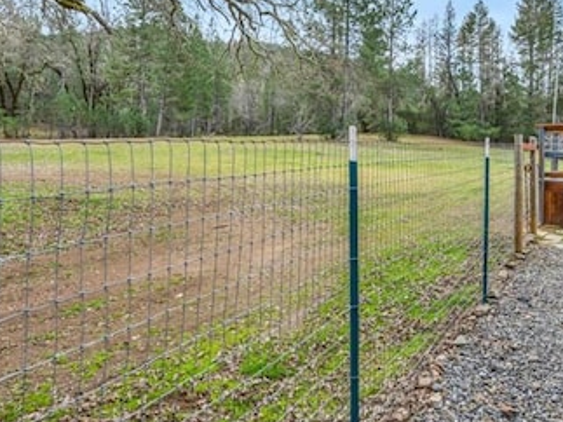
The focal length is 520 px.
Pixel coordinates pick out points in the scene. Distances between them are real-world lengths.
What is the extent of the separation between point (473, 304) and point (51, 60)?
16.5 metres

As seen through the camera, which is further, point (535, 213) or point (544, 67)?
point (544, 67)

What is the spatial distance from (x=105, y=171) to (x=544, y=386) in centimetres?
1161

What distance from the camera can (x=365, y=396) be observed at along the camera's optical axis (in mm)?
3121

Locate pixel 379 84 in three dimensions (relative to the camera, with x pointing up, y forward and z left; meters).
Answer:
(7.87, 31.19, -6.11)

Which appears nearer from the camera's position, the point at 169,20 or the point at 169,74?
the point at 169,20

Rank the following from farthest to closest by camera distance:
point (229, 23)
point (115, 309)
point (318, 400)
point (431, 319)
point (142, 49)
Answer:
point (142, 49) > point (229, 23) > point (115, 309) > point (431, 319) > point (318, 400)

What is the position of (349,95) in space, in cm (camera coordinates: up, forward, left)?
(478, 2089, -285)

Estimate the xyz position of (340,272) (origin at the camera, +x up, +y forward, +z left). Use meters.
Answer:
(-0.65, 5.59, -0.66)

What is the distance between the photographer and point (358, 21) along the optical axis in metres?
28.4

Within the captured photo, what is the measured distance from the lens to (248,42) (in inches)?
326

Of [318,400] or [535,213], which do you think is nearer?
[318,400]

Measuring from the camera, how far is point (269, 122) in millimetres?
33981

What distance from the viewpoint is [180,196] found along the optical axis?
37.1 feet

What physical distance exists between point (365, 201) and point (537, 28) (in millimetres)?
32540

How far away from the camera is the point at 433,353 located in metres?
3.65

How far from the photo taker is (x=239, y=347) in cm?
400

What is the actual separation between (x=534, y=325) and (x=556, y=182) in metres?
4.70

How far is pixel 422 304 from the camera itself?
15.3 ft

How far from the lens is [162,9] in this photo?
7.44 meters

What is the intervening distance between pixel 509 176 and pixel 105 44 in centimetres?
1092

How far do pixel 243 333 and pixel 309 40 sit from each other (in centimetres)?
558

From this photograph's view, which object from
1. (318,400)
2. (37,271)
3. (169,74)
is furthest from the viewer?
(169,74)
